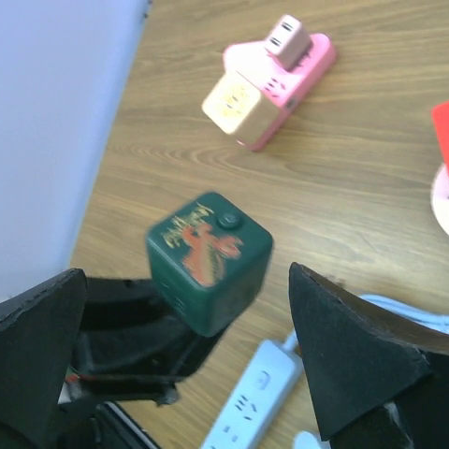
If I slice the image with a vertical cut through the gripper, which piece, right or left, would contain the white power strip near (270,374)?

right

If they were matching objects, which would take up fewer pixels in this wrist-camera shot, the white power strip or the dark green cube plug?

the white power strip

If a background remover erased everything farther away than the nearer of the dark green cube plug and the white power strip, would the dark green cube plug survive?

yes

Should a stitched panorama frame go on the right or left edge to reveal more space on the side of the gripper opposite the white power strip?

left

